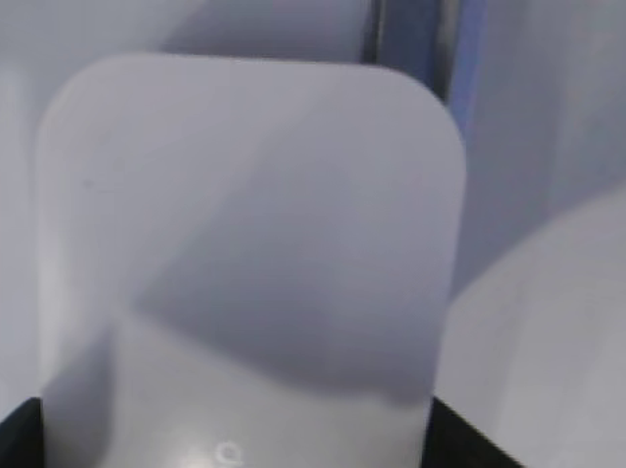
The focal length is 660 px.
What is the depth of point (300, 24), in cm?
11.9
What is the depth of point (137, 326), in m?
0.101
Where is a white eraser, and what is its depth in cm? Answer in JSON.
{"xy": [243, 307], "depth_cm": 9.9}
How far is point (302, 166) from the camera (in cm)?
9.5
